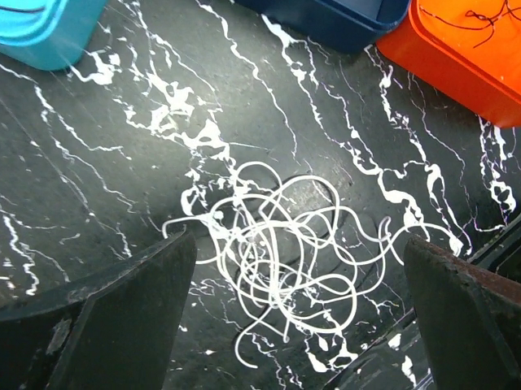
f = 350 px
Horizontal side of the shallow orange plastic tray at column 475, row 76 where the fingertips appear: left
Taking the shallow orange plastic tray at column 475, row 76 as reference, the dark navy plastic tray at column 343, row 23 appears on the left side in the photo.
